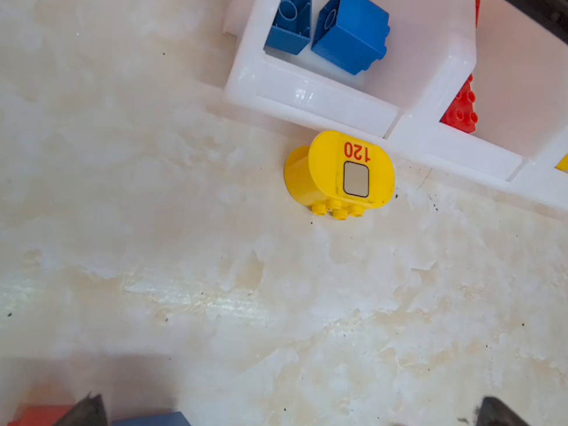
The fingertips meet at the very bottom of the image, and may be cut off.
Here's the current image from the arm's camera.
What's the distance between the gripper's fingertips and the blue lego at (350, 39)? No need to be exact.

Something like 22 cm.

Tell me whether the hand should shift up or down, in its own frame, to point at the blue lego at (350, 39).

It's up in the gripper's frame.

